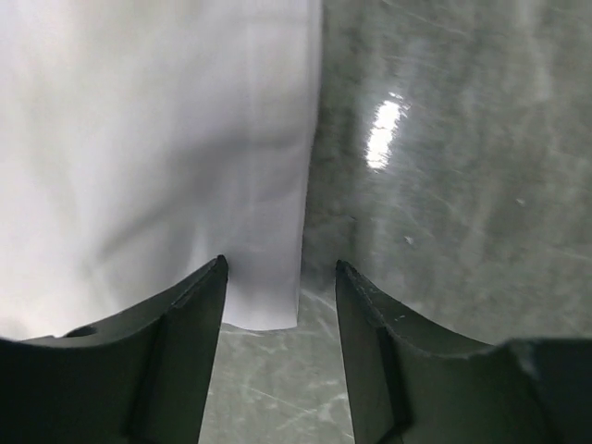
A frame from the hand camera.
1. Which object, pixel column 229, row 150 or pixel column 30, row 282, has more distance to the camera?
pixel column 30, row 282
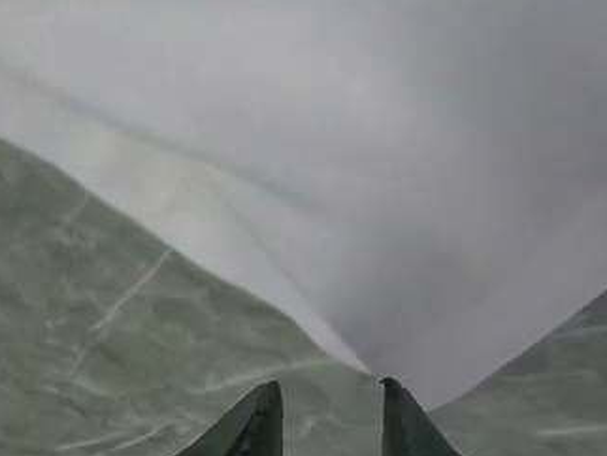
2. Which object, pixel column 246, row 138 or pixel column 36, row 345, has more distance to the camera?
pixel column 36, row 345
